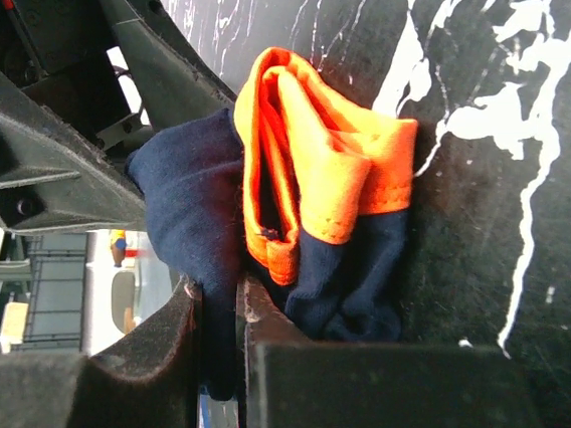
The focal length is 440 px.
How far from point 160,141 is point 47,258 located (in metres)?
3.060

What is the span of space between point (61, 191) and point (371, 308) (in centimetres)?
12.6

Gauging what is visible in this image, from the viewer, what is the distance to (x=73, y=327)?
2.436 meters

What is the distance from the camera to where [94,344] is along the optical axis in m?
2.257

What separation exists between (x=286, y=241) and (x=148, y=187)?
53 mm

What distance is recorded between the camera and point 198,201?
0.429 feet

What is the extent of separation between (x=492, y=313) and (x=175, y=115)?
0.510 feet

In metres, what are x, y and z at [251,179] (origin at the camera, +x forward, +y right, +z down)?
(0.123, -0.010, -0.010)

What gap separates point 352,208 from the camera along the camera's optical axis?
0.315ft

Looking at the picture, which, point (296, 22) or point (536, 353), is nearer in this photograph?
point (536, 353)

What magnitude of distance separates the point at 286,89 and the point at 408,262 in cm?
5.8

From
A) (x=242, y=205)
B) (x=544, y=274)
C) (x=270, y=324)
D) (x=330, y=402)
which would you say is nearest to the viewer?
(x=330, y=402)

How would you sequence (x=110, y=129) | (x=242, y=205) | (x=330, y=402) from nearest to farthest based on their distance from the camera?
(x=330, y=402), (x=242, y=205), (x=110, y=129)

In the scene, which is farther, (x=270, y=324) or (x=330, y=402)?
(x=270, y=324)

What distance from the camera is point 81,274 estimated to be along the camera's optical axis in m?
2.722

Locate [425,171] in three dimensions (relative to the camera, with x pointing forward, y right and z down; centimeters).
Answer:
(9.0, 2.8, -0.8)

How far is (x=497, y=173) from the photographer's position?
0.244 feet

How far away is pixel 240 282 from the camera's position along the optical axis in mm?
123

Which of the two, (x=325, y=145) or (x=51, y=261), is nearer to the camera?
(x=325, y=145)

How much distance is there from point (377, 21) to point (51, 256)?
313.2cm

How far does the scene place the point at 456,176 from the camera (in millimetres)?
82

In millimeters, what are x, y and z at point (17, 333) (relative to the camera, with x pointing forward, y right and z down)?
(2283, -1496, 665)

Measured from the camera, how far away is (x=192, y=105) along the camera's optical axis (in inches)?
7.30
